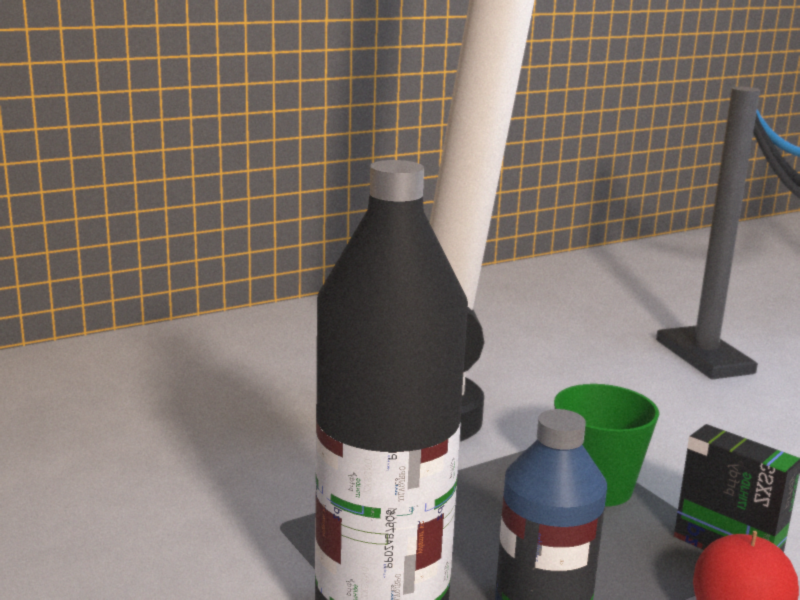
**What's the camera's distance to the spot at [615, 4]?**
about 1.346 meters

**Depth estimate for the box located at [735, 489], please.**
about 0.753 meters

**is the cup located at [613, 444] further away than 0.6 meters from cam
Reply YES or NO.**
YES

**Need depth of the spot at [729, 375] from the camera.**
about 1.074 meters

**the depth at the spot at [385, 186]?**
about 0.570 meters

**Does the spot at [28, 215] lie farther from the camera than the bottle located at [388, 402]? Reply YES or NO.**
YES

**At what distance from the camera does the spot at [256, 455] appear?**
about 0.894 meters

